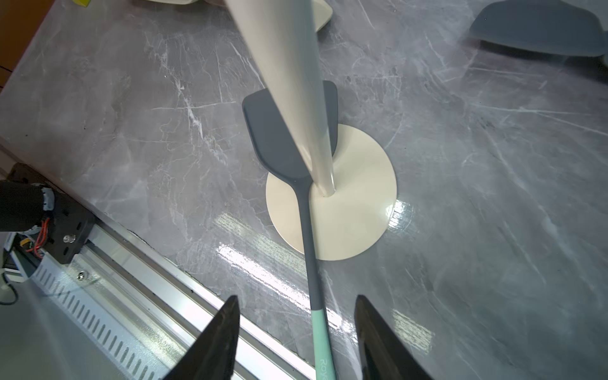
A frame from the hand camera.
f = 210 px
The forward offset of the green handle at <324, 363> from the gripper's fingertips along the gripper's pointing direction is 2in.
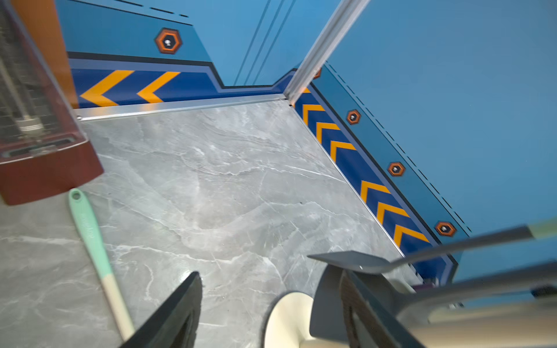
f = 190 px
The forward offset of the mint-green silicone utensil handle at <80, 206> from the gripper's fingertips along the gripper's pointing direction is 5in.
